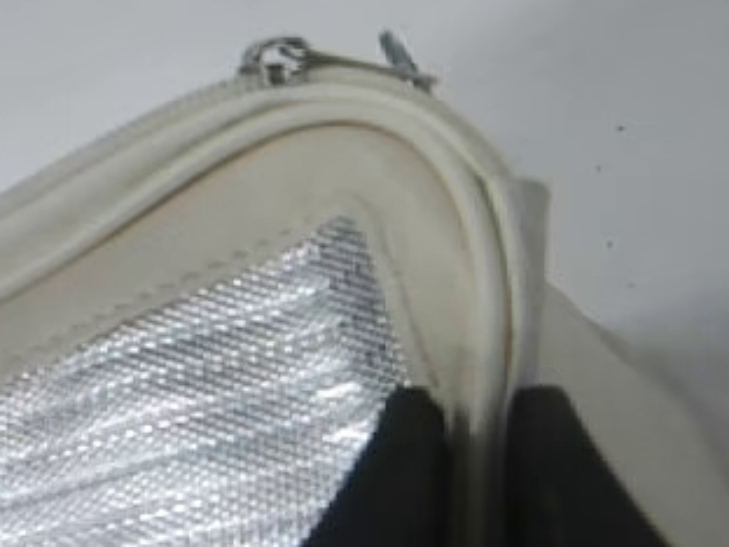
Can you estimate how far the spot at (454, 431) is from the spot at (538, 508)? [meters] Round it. 0.02
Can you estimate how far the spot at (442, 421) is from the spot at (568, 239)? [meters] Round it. 0.18
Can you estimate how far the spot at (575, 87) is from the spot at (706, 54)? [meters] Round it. 0.03
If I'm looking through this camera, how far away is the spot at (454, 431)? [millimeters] 114
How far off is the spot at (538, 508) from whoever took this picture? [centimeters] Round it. 9
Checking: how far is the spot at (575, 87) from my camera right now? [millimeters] 293
